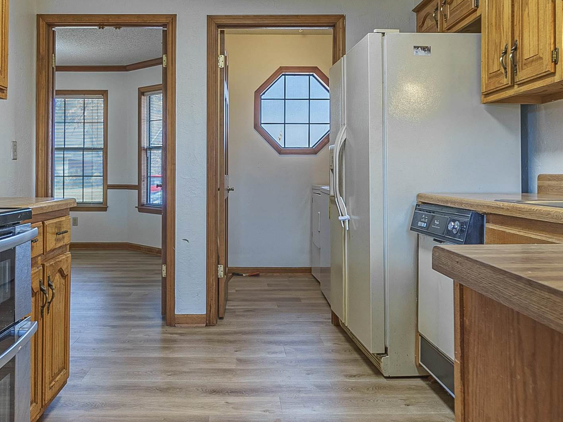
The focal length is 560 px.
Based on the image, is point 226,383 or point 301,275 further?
point 301,275

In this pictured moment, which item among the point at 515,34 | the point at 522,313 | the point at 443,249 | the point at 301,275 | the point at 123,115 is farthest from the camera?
the point at 123,115

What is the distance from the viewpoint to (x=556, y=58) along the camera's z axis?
6.86 feet

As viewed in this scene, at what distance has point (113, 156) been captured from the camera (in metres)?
6.80

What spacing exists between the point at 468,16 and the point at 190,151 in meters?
1.81

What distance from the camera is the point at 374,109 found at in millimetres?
2691

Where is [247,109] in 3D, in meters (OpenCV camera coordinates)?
(-0.34, -0.99, 5.36)

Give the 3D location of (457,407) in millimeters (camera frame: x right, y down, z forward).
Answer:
(253, 283, 864)

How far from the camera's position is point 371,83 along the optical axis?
2684 millimetres

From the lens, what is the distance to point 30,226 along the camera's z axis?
5.62 feet

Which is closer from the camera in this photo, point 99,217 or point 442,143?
point 442,143

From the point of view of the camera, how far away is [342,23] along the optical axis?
3.63 m

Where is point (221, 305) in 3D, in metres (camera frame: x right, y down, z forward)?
(-0.41, 0.61, 3.75)

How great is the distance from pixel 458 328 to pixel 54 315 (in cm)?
174

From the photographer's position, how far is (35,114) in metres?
3.47

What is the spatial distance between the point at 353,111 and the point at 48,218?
164 cm

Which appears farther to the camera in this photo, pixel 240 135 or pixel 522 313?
pixel 240 135

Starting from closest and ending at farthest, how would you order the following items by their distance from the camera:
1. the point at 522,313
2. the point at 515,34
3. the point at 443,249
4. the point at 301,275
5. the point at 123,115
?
the point at 522,313 < the point at 443,249 < the point at 515,34 < the point at 301,275 < the point at 123,115

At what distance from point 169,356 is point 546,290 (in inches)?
106

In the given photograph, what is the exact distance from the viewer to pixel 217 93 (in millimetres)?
3567

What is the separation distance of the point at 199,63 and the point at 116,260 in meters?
3.13

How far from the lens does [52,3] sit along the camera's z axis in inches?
136

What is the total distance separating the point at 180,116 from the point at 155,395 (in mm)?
1801
